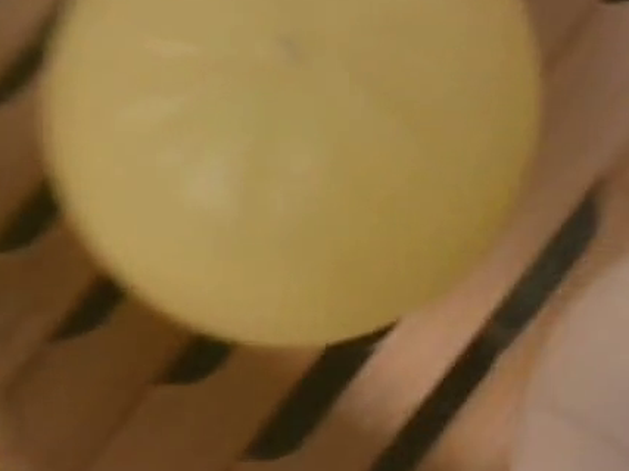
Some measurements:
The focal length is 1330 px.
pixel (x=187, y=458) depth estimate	18 centimeters.
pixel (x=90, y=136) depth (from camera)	16 centimeters.
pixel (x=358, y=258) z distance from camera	15 centimeters.
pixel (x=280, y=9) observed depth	15 centimeters.
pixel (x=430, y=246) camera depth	16 centimeters.
